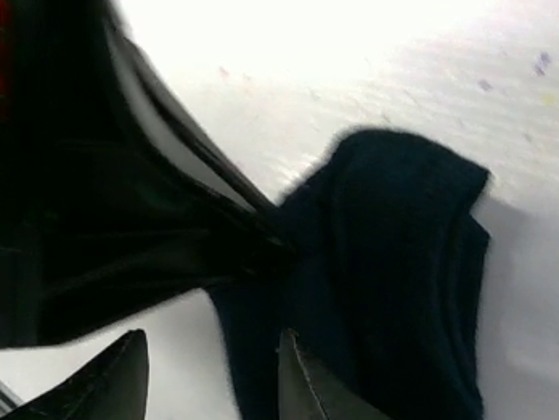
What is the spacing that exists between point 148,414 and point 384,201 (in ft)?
0.374

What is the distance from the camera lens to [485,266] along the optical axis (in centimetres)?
18.0

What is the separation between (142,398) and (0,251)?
0.051 metres

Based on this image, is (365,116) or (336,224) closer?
(336,224)

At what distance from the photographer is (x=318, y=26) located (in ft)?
0.781

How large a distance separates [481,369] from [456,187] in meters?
0.050

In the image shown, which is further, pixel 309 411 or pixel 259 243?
pixel 259 243

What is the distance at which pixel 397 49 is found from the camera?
0.717 feet

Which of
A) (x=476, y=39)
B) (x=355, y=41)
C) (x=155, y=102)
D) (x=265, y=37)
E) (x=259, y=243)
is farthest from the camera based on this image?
(x=265, y=37)

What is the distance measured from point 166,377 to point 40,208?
0.114 m

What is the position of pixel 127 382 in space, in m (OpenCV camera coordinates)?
(-0.031, 0.035, 0.124)

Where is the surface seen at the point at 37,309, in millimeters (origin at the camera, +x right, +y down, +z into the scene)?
(-55, 23, 139)

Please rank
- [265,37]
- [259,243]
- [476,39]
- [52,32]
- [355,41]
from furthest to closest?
[265,37] > [355,41] > [476,39] > [259,243] > [52,32]

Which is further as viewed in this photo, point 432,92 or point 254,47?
point 254,47

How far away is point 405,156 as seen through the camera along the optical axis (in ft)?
0.618

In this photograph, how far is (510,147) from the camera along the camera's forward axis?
7.42 inches

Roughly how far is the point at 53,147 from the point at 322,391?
0.220 ft

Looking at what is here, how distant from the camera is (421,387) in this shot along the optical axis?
0.169 m

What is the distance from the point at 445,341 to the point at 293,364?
0.062m

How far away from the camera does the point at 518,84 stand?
0.194m

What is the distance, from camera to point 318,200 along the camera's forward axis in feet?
0.649

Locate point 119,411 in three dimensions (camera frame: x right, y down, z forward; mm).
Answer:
(-30, 38, 116)

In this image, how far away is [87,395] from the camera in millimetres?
100
